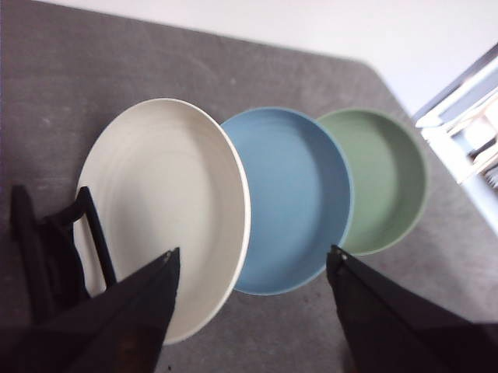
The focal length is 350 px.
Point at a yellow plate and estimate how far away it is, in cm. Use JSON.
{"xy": [164, 207], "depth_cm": 32.0}
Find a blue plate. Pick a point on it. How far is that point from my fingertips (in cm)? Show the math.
Where the fingertips would meet: at (254, 258), depth ≈ 13.3 cm
Blue plate: at (292, 193), depth ≈ 38.4 cm
Forward = object depth - fingertip depth = 38.4 - 13.3 = 25.1 cm
Right of the fingertips ≈ 4.0 cm
Down from the fingertips ≈ -2.0 cm
Straight-line distance = √(forward² + right² + down²) = √(25.1² + 4.0² + (-2.0)²) = 25.5 cm
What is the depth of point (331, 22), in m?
0.828
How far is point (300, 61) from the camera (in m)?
0.825
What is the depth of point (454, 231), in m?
0.752
